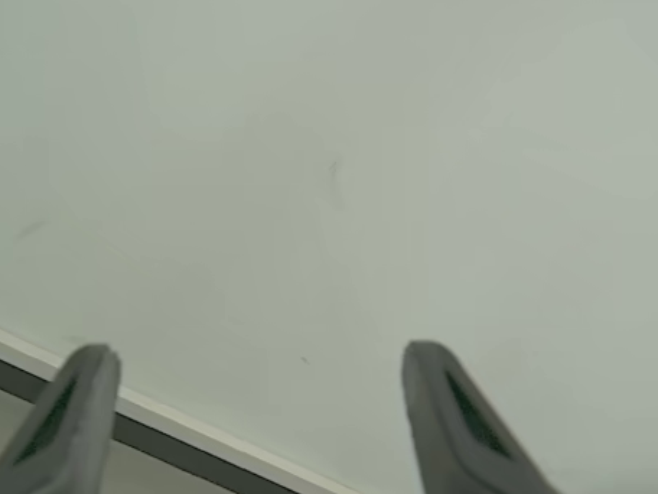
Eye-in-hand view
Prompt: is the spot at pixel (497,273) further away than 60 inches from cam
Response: no

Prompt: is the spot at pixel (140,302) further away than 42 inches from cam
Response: no

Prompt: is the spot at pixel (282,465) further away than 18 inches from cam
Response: yes

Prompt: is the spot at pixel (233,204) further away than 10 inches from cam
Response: yes

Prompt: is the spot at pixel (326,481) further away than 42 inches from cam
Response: no

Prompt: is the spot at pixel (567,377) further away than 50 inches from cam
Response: no

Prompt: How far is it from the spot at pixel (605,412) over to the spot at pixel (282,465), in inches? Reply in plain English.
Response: The vector from the spot at pixel (605,412) to the spot at pixel (282,465) has a length of 12.9 inches.

